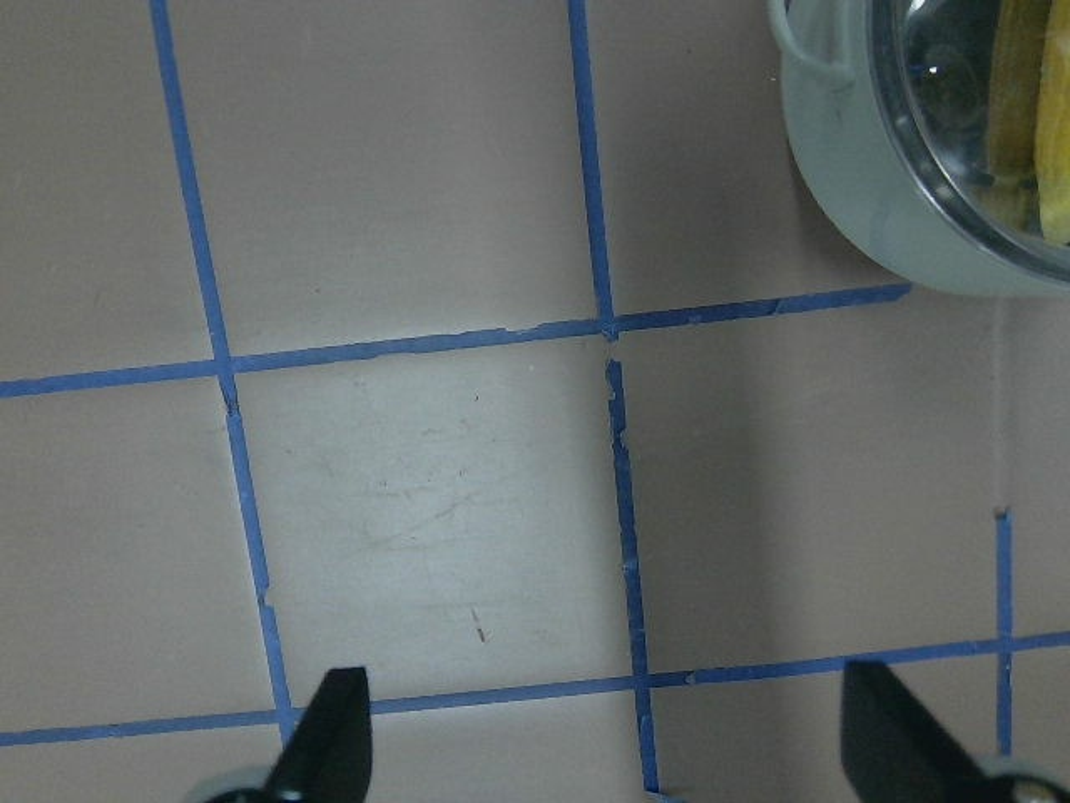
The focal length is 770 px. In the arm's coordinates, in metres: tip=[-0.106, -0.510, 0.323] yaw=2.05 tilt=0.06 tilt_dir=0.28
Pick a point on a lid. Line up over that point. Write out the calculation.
Lid: at (972, 74)
Going straight down, the gripper lands at: (566, 409)
Gap right in the picture: about 0.212 m
Gap up in the picture: about 0.185 m
Picture right, in the arm's axes = (cos(yaw), sin(yaw)) = (cos(2.05), sin(2.05)) = (-0.461, 0.887)
Picture up, in the arm's axes = (-sin(yaw), cos(yaw)) = (-0.887, -0.461)
Move = gap right * picture right + gap up * picture up = 0.212 * (-0.461, 0.887) + 0.185 * (-0.887, -0.461) = (-0.262, 0.103) m
New position = tip + move = (-0.106, -0.510) + (-0.262, 0.103) = (-0.368, -0.407) m
Length of the move = sqrt((-0.262)^2 + 0.103^2) = 0.282 m
Already lined up (within 0.02 m)? 0.282 >= 0.02, so no
